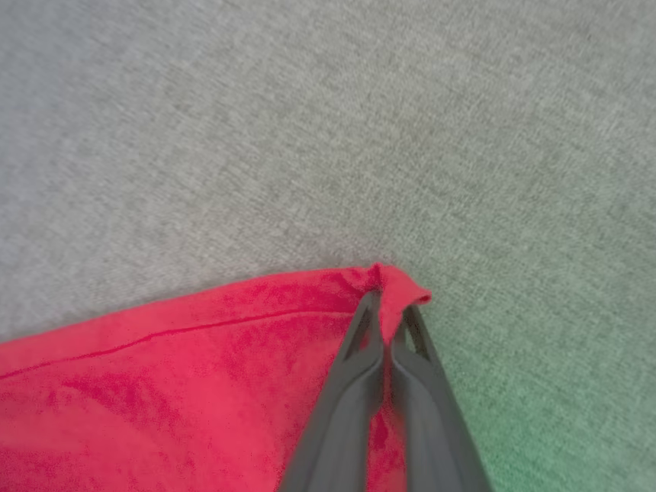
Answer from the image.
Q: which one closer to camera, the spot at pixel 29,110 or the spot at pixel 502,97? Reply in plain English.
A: Pretty sure it's the spot at pixel 502,97.
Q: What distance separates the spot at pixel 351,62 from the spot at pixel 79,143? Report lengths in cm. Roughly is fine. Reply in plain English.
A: Around 9 centimetres, point to point.
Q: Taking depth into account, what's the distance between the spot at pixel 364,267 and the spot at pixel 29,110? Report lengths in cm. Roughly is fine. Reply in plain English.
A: Around 12 centimetres, point to point.
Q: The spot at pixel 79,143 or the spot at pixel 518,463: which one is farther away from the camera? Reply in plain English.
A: Farther: the spot at pixel 79,143
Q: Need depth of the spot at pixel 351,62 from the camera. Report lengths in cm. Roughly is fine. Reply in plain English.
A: Depth: 11 centimetres.
